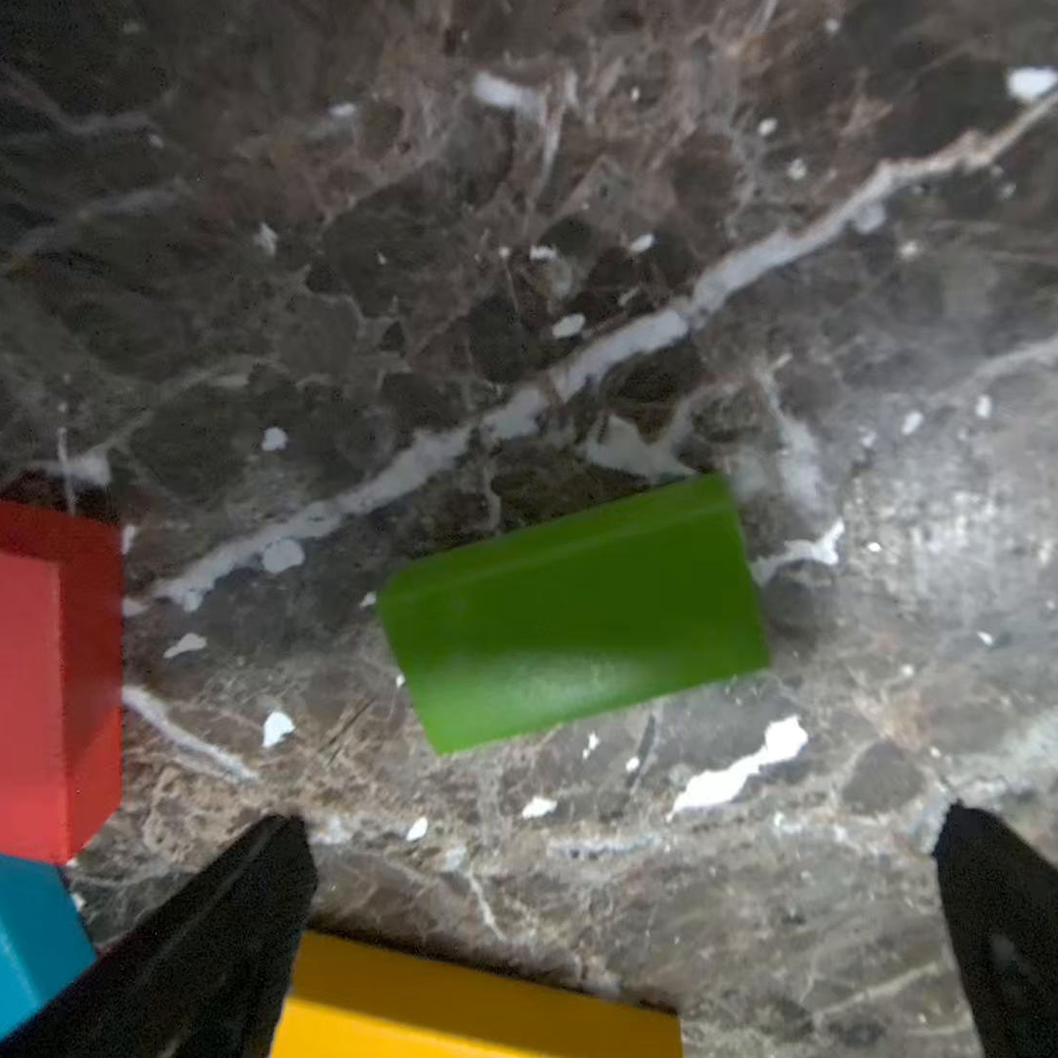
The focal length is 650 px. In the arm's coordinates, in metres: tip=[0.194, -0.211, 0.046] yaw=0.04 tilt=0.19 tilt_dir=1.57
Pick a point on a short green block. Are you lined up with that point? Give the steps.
Short green block: pixel (573, 611)
Spot straight below the gripper: (612, 697)
Gap right in the picture ≈ -0.006 m
Gap up in the picture ≈ 0.026 m
Picture right, in the arm's axes = (cos(yaw), sin(yaw)) = (cos(0.04), sin(0.04)) = (0.999, 0.040)
Picture up, in the arm's axes = (-sin(yaw), cos(yaw)) = (-0.040, 0.999)
Move = gap right × picture right + gap up × picture up = -0.006 × (0.999, 0.040) + 0.026 × (-0.040, 0.999) = (-0.007, 0.026) m
Goal = tip + move = (0.194, -0.211) + (-0.007, 0.026) = (0.187, -0.185) m
Length of the move = √((-0.007)² + 0.026²) = 0.027 m
Lined up (within 0.02 m)? 0.027 ≥ 0.02, so no
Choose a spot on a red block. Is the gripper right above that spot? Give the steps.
Red block: pixel (3, 673)
Spot straight below the gripper: (612, 697)
Gap right in the picture ≈ -0.105 m
Gap up in the picture ≈ 0.013 m
Picture right, in the arm's axes = (cos(yaw), sin(yaw)) = (cos(0.04), sin(0.04)) = (0.999, 0.040)
Picture up, in the arm's axes = (-sin(yaw), cos(yaw)) = (-0.040, 0.999)
Move = gap right × picture right + gap up × picture up = -0.105 × (0.999, 0.040) + 0.013 × (-0.040, 0.999) = (-0.105, 0.009) m
Goal = tip + move = (0.194, -0.211) + (-0.105, 0.009) = (0.089, -0.202) m
Length of the move = √((-0.105)² + 0.009²) = 0.105 m
Lined up (within 0.02 m)? 0.105 ≥ 0.02, so no
